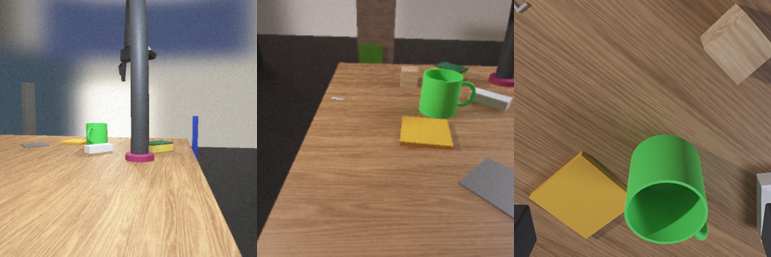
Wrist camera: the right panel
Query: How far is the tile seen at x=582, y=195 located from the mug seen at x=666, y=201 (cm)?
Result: 10.9 cm
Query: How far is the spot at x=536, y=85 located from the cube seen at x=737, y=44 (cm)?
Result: 22.3 cm
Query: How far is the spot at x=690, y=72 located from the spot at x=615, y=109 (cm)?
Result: 9.7 cm
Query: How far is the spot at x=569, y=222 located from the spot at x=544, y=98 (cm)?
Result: 17.8 cm
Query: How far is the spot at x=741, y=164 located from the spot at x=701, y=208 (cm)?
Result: 9.1 cm
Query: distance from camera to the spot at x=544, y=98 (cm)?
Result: 41.8 cm
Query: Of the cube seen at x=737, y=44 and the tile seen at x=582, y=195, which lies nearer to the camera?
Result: the cube
